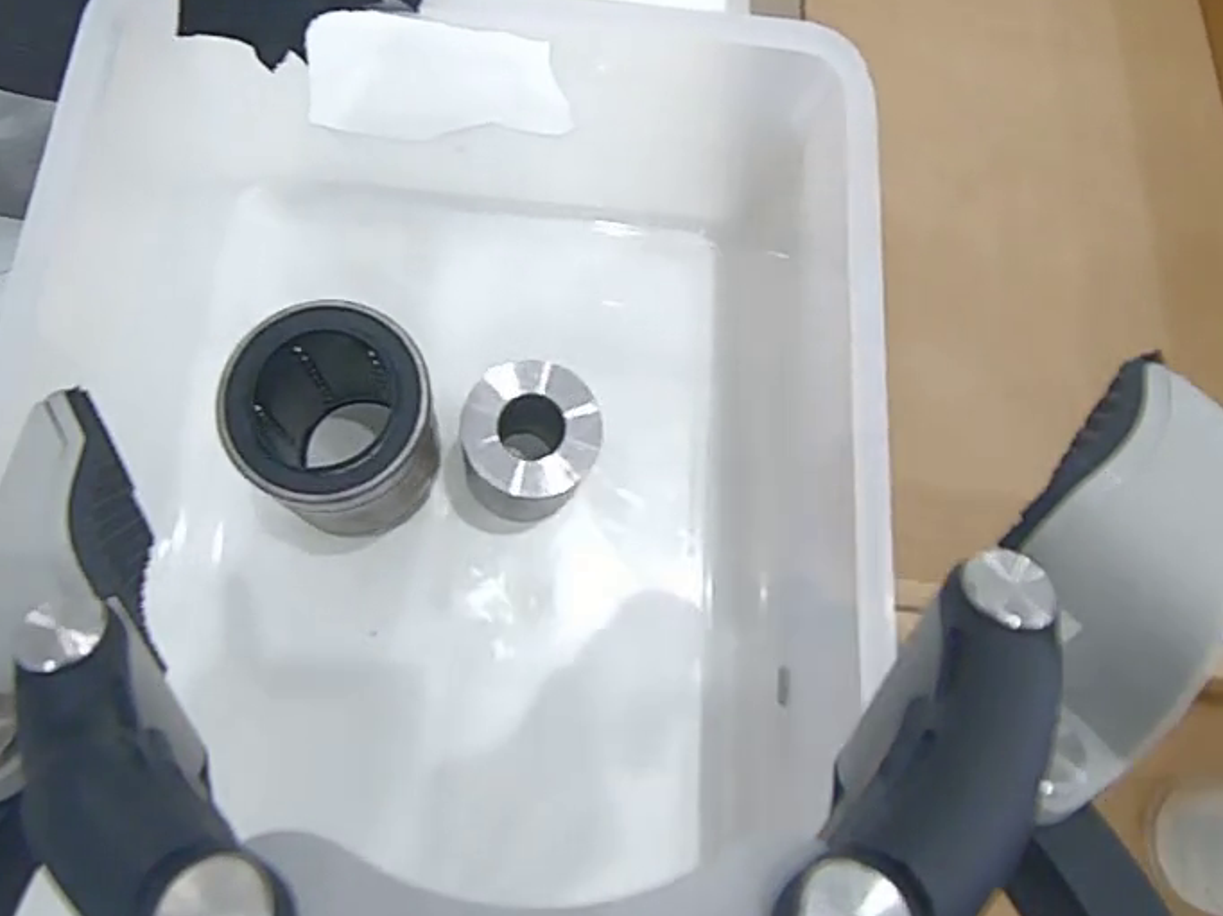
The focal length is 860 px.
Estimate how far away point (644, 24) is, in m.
0.219
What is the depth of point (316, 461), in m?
0.260
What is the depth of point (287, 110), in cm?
26.3
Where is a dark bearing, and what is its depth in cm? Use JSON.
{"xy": [311, 368], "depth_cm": 23.1}
